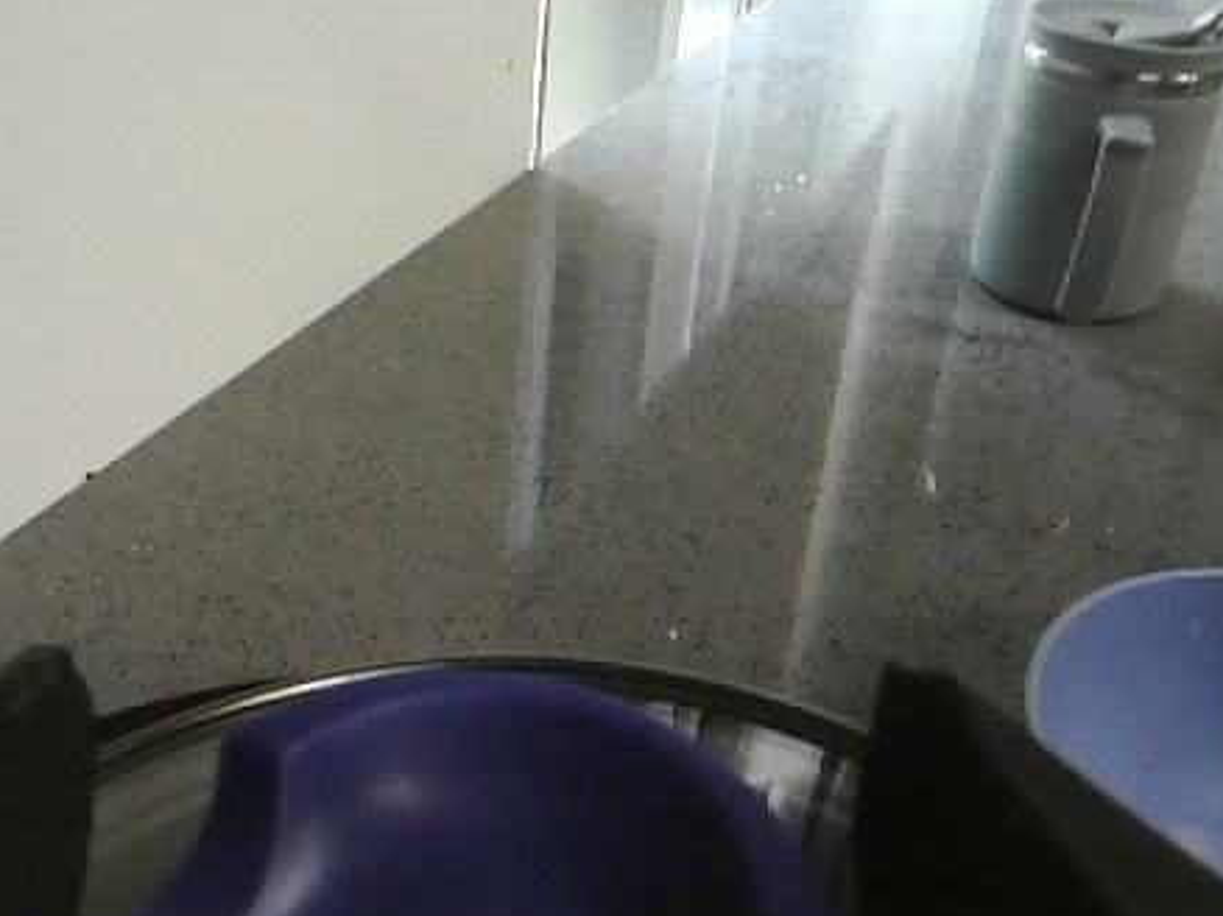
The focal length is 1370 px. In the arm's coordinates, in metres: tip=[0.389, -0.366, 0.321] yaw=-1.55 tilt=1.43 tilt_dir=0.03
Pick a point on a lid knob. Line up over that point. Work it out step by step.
Lid knob: pixel (436, 892)
Where the gripper would land: (485, 759)
Offset right in the picture ~ -0.004 m
Offset up in the picture ~ -0.010 m
Picture right, in the arm's axes = (cos(yaw), sin(yaw)) = (cos(-1.55), sin(-1.55)) = (0.021, -1.000)
Picture up, in the arm's axes = (-sin(yaw), cos(yaw)) = (1.000, 0.021)
Move = offset right * picture right + offset up * picture up = -0.004 * (0.021, -1.000) + (-0.010) * (1.000, 0.021) = (-0.010, 0.004) m
Goal = tip + move = (0.389, -0.366) + (-0.010, 0.004) = (0.379, -0.362) m
Length of the move = sqrt((-0.010)**2 + 0.004**2) = 0.011 m
Lined up to begin with (within 0.02 m)? 0.011 < 0.02, so yes
